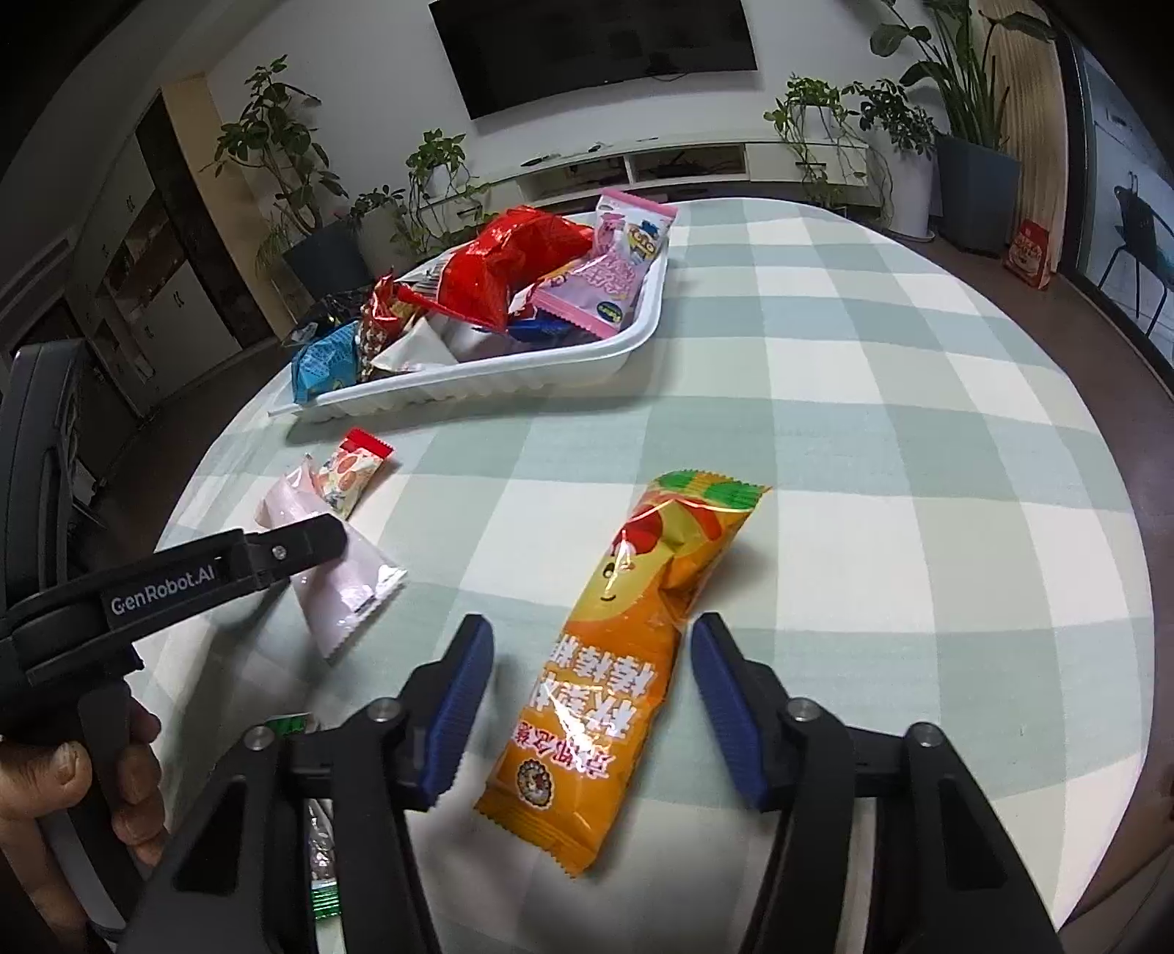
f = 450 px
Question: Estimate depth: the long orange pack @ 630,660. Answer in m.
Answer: Estimated at 0.108 m.

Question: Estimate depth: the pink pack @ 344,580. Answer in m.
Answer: Estimated at 0.162 m.

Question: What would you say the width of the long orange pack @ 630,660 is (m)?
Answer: About 0.032 m, judging by the image.

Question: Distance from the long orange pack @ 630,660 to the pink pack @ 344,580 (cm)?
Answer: 12.1 cm

